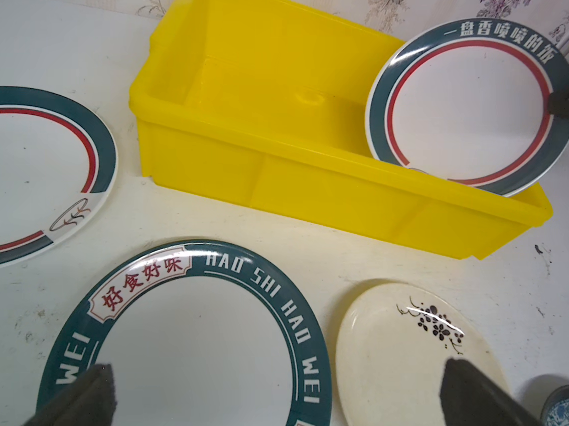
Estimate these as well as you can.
**Question:** Should the robot move its gripper left or right to get away from the yellow plastic bin located at [252, 87]?
**Answer:** right

**Question:** Quick check: is the cream plate located at [402, 329] more than 500 millimeters away from the fingertips on the gripper, as the crow flies?
**Answer:** no

**Question:** To narrow the gripper's gap from the lettered plate located at [198, 321], is a move to the left or to the right needed?
**Answer:** left

**Question:** Hey, can you tell me whether the cream plate located at [402, 329] is closer to the camera or farther from it than the yellow plastic bin located at [252, 87]?
**Answer:** closer

**Question:** The yellow plastic bin located at [252, 87] stays where it is. Does the lettered plate located at [198, 321] need to move up or down in the image to get there?
**Answer:** up

**Question:** Which way, closer to the camera or farther from it, must the lettered plate located at [198, 321] be carried to arrive at the yellow plastic bin located at [252, 87]?
**Answer:** farther

